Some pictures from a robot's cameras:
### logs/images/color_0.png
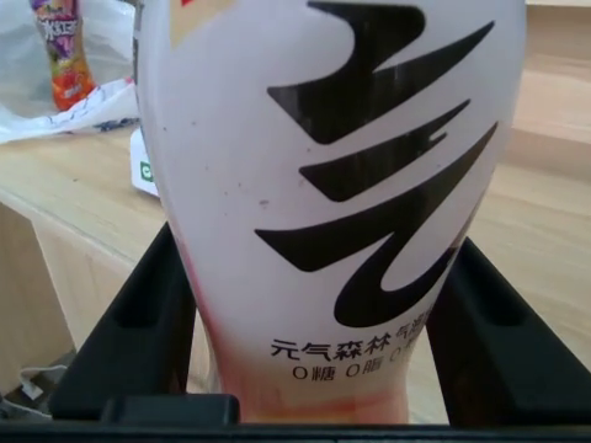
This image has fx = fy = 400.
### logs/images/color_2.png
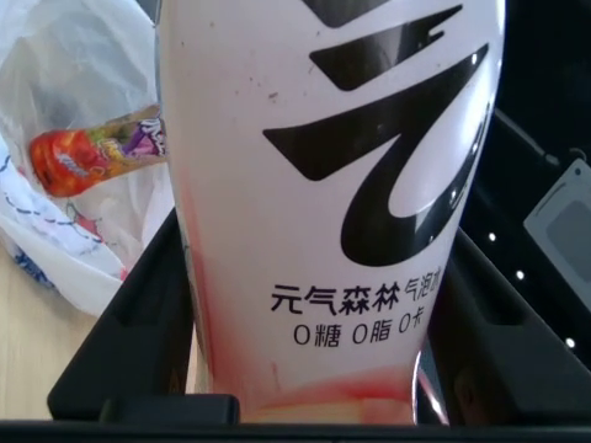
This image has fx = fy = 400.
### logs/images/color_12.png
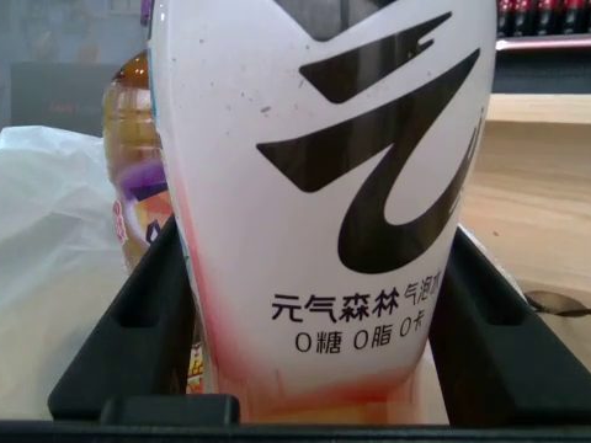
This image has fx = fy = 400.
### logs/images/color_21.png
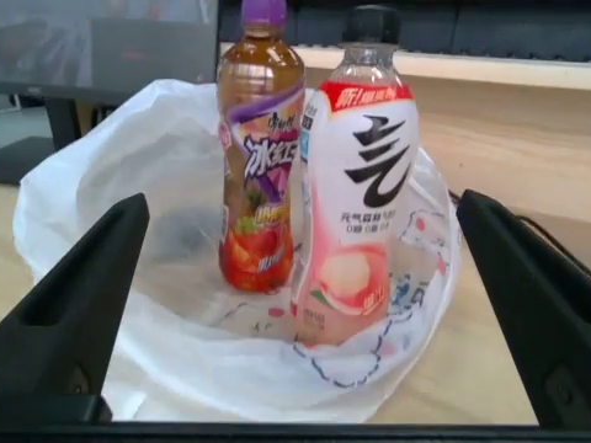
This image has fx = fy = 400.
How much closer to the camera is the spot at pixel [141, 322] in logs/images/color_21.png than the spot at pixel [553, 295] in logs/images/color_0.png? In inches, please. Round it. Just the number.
2

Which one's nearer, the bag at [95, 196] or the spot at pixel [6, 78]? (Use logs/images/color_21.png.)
bag at [95, 196]

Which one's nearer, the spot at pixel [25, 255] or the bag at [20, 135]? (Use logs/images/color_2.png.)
spot at pixel [25, 255]

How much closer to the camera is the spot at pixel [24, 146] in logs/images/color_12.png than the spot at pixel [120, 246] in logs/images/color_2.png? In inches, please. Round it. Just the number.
11

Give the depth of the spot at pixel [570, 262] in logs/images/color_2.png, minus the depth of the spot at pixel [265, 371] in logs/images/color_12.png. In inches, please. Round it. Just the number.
127

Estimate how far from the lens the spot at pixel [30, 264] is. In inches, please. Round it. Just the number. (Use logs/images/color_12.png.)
8

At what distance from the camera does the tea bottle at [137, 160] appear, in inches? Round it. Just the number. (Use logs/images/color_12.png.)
6

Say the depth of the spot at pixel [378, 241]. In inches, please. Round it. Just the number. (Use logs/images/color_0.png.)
3

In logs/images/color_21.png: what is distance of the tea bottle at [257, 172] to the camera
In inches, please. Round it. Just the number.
12

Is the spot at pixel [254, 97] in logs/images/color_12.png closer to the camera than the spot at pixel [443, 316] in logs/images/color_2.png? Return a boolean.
True

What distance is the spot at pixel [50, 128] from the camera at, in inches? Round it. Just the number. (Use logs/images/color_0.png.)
19

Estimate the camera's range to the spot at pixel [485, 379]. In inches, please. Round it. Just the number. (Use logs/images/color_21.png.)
11

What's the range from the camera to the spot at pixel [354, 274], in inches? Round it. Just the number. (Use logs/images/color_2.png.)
3

